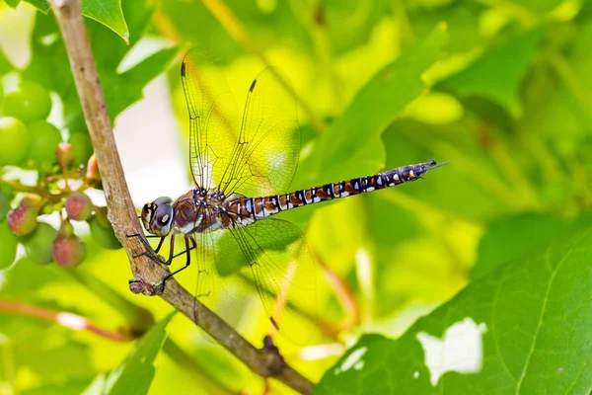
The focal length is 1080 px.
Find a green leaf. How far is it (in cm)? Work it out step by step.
Location: (372, 116)
Edge pixels: (309, 185), (445, 29)
Size in the image = sqrt((445 - 309)**2 + (185 - 29)**2) = 207 px
Physical size ~ 4.3 cm
Distance = focal length * physical size / size in the image = 1080 * 4.3 / 207 = 22.4 cm
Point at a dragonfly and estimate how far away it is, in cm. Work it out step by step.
Location: (247, 195)
Edge pixels: (202, 52), (279, 331)
Size in the image = sqrt((279 - 202)**2 + (331 - 52)**2) = 289 px
Physical size ~ 6.5 cm
Distance = focal length * physical size / size in the image = 1080 * 6.5 / 289 = 24.3 cm
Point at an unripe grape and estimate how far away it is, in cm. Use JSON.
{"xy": [43, 141], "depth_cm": 21.0}
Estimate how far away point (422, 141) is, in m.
0.281
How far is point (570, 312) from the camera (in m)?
0.196
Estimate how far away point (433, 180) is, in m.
0.294
